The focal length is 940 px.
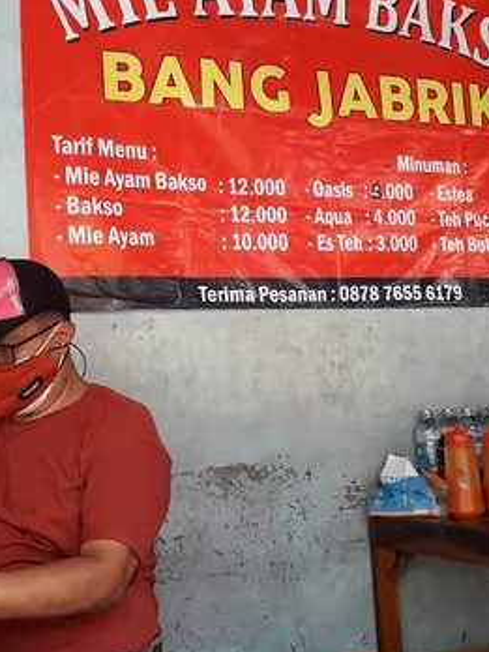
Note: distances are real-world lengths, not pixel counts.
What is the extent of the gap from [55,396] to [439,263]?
1383 millimetres

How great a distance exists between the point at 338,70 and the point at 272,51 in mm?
208

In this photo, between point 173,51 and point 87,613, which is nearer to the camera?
point 87,613

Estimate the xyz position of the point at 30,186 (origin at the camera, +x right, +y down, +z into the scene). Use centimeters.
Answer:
(-53, -35, 236)

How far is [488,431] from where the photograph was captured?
2540 millimetres

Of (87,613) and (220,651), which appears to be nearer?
(87,613)

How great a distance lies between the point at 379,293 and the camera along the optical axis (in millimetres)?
2675

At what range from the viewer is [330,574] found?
2.57 m

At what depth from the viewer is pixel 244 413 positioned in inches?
99.6

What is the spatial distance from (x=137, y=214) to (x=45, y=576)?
123cm

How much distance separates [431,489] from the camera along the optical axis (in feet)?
8.36

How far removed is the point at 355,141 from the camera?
271 cm

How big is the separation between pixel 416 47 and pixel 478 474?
4.22ft

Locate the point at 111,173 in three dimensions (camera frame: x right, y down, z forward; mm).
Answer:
(-343, -395, 2425)

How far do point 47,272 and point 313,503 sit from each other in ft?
3.71

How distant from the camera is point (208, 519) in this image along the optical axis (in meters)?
2.46

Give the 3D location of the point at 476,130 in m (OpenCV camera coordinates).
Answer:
(0.72, -0.60, 2.87)

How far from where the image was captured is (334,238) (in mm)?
2637

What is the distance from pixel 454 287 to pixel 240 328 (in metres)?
0.68

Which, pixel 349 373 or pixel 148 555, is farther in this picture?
pixel 349 373

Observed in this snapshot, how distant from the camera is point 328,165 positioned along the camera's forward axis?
8.76ft
